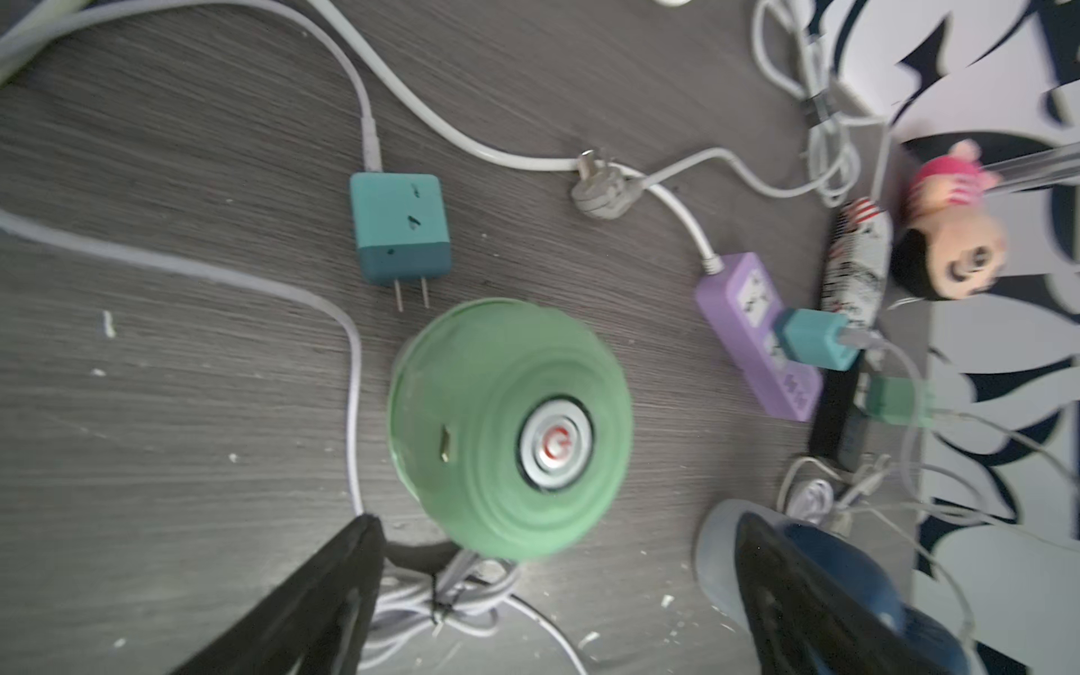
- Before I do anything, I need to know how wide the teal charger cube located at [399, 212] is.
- I'd say 4.1 centimeters.
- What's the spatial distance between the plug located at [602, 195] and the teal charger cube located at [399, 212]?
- 12.0 centimeters
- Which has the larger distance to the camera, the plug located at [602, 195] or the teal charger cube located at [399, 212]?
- The plug.
